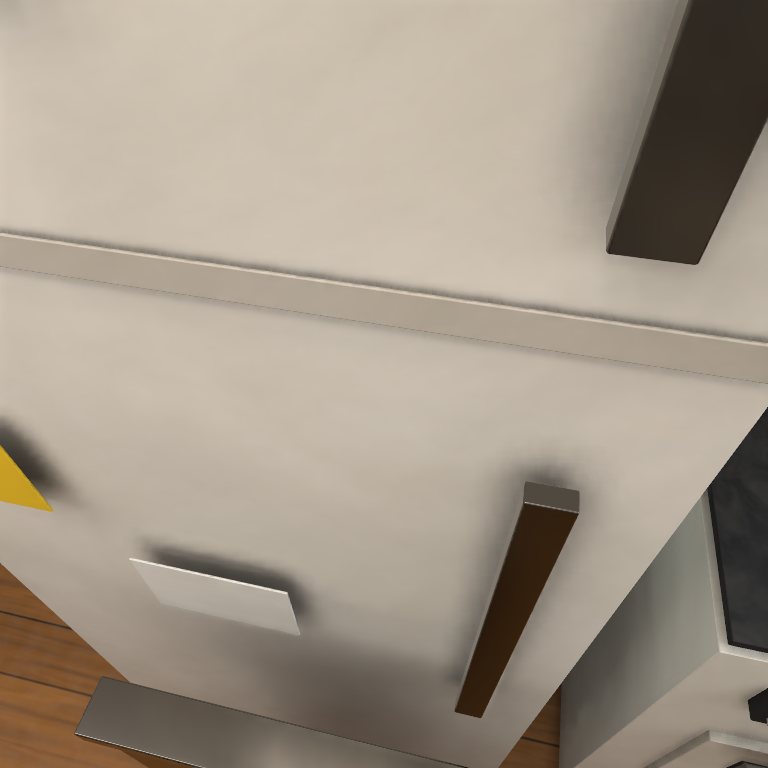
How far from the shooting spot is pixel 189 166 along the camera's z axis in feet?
1.12

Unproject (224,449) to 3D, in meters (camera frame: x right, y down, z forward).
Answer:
(-0.144, 0.059, 0.562)

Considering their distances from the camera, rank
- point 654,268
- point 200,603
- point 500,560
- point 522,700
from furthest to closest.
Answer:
point 522,700, point 200,603, point 500,560, point 654,268

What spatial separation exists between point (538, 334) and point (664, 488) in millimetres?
184

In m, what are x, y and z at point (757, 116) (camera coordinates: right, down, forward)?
(0.134, -0.096, 0.223)

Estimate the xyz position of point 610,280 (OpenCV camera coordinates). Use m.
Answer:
(0.122, -0.056, 0.337)

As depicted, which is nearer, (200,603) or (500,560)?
(500,560)

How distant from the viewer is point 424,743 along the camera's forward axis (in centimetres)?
127.8

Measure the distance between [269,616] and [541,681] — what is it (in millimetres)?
376

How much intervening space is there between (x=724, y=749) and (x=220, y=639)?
2.669ft

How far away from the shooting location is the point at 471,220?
32.8 cm

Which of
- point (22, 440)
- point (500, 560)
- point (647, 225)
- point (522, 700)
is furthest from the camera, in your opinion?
point (522, 700)

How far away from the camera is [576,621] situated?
0.67m

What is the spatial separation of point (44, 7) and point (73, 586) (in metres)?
0.92

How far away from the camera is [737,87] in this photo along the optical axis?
0.22m

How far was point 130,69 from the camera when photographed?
1.003 feet

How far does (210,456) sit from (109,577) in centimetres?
46.5

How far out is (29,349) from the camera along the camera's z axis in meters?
0.51

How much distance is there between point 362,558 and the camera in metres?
0.67

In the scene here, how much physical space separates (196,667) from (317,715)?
10.99 inches

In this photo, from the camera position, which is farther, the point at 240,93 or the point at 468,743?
the point at 468,743

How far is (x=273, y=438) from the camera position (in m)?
0.53

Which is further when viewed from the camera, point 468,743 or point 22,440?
point 468,743
